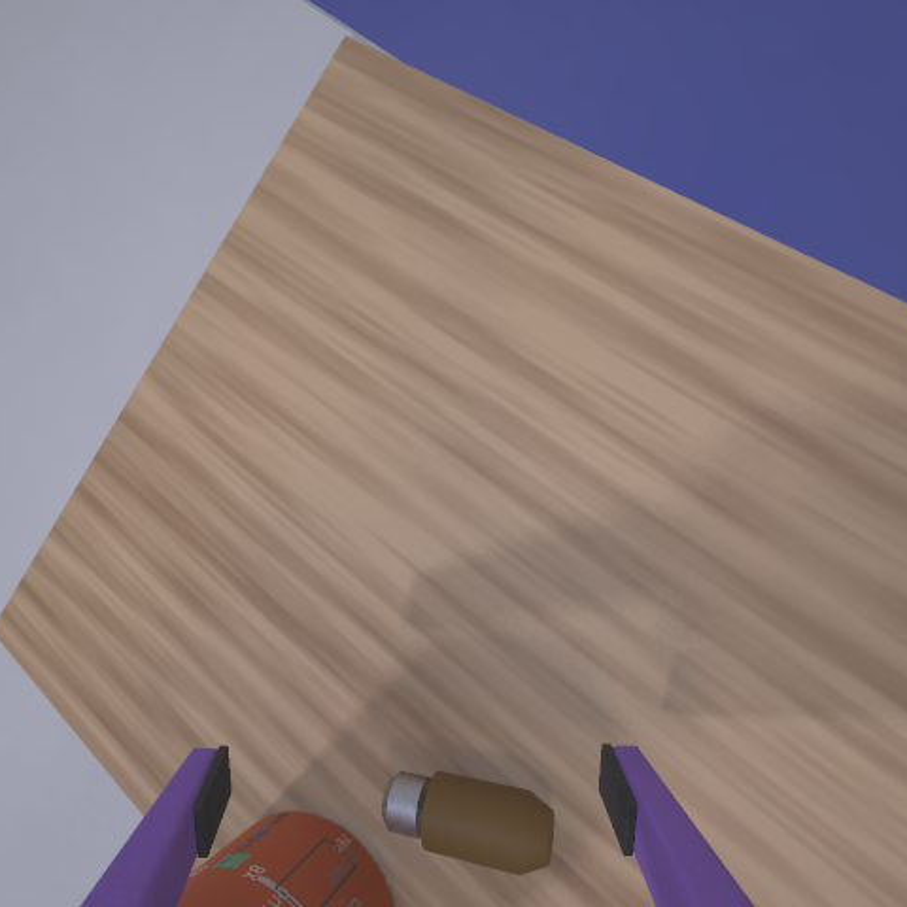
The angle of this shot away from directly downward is 18 deg.
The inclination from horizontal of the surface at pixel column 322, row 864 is 90 deg.
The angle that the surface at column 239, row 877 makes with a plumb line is 0 deg.
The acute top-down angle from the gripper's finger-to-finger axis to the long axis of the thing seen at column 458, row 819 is 4 deg.
